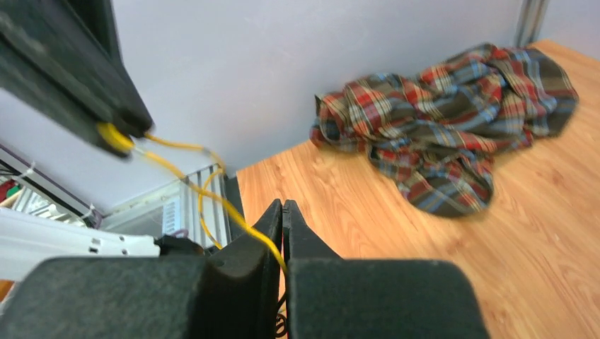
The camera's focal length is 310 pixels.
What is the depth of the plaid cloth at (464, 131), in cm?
48.5
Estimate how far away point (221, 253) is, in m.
0.082
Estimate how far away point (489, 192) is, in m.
0.432
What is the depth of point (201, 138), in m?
0.624
